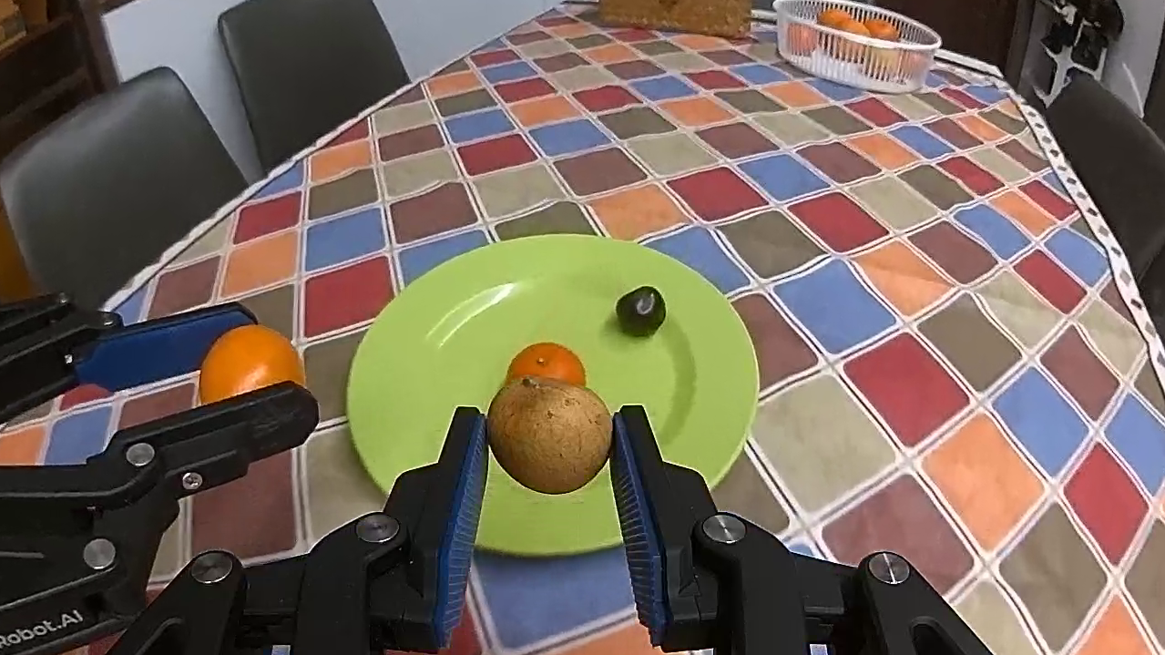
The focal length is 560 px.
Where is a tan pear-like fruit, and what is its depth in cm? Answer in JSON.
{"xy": [547, 426], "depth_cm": 10.7}
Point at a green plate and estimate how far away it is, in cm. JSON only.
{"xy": [441, 349], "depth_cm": 32.5}
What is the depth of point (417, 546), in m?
0.074
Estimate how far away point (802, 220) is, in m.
0.412
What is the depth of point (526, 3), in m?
1.797
